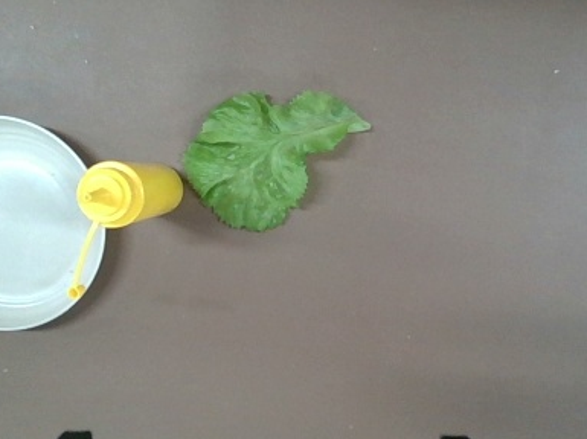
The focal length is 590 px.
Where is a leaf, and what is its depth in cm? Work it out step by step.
Position in the image: (253, 144)
Edge pixels: (211, 206), (316, 93)
Span in the image = √((316 - 211)² + (206 - 93)²) = 154 px
True span ≈ 14.1 cm
Distance from the camera = focal length · true span / span in the image = 590 · 14.1 / 154 = 54.0 cm
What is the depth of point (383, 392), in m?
0.572
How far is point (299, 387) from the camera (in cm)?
57.4
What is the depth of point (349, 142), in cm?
54.9
